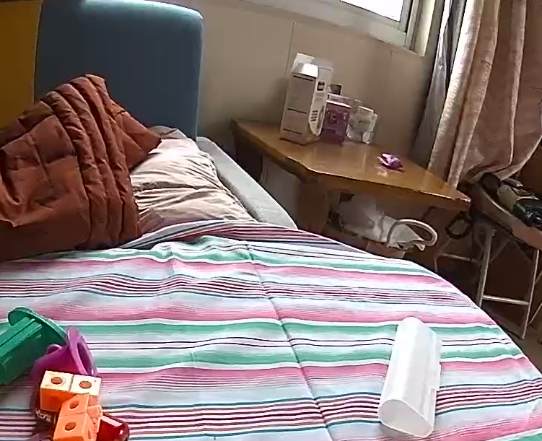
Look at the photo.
- depth of point x=45, y=83
[1] 128.9 centimetres [2] 296.1 centimetres [3] 85.0 centimetres [4] 195.3 centimetres
- 3
- how far apart point x=361, y=128 and point x=45, y=83
[1] 94.5 centimetres [2] 53.7 centimetres [3] 17.4 centimetres [4] 30.5 centimetres
- 1
- What depth does the camera see point x=361, y=128 at?
[1] 141.6 centimetres [2] 264.0 centimetres [3] 76.0 centimetres [4] 40.7 centimetres
- 1
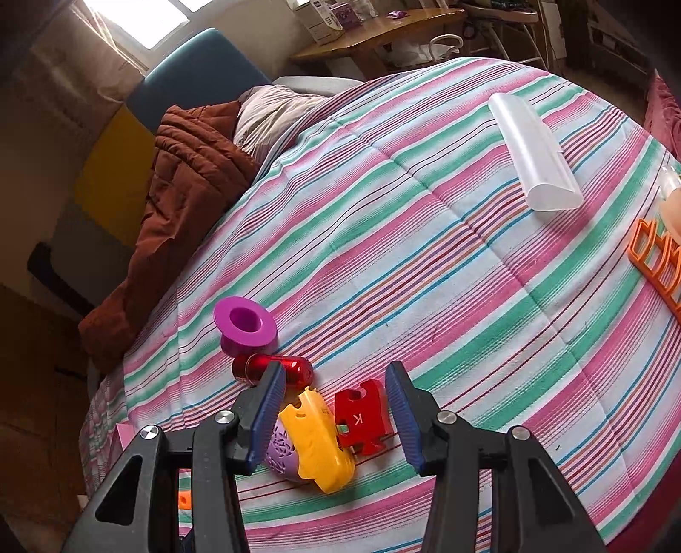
- depth of point x=448, y=374
[1] 7.0 centimetres [2] 3.4 centimetres [3] 14.4 centimetres [4] 29.6 centimetres
- 3
- how far apart point x=243, y=446 and point x=248, y=323
[1] 15.6 centimetres [2] 9.1 centimetres [3] 5.3 centimetres [4] 3.1 centimetres
- 1
- What depth does the camera see point x=248, y=323 at?
[1] 45.8 centimetres [2] 97.3 centimetres [3] 21.6 centimetres [4] 206.8 centimetres
- 3
